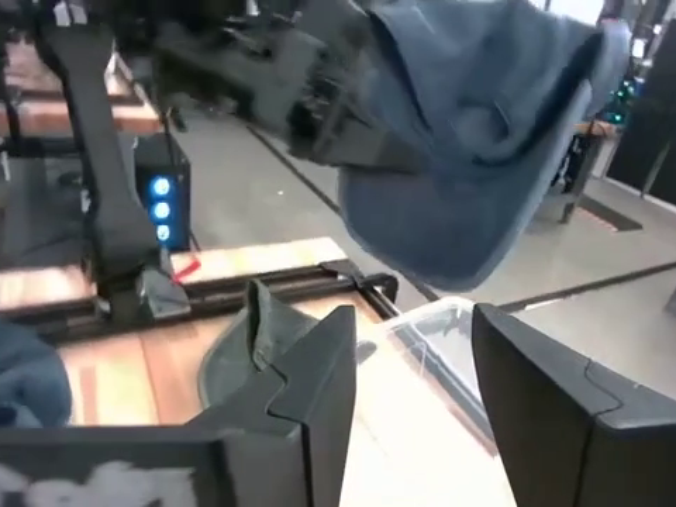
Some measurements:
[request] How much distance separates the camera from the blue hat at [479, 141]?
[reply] ~11.7 in
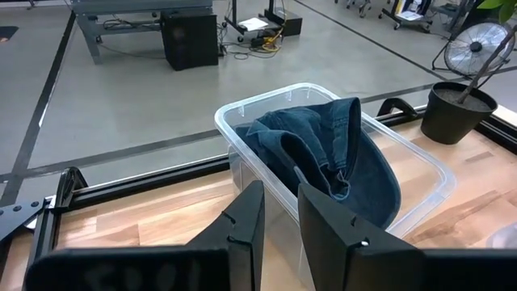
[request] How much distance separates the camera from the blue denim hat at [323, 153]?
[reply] ~13.6 in
